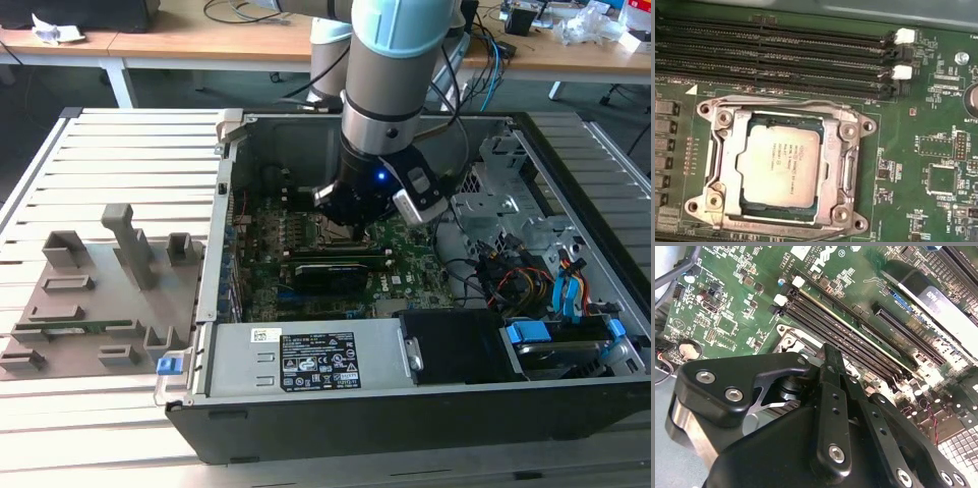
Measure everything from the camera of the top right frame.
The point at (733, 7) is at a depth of 217 mm.
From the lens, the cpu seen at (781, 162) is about 201 mm away.
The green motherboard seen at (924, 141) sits 221 mm from the camera.
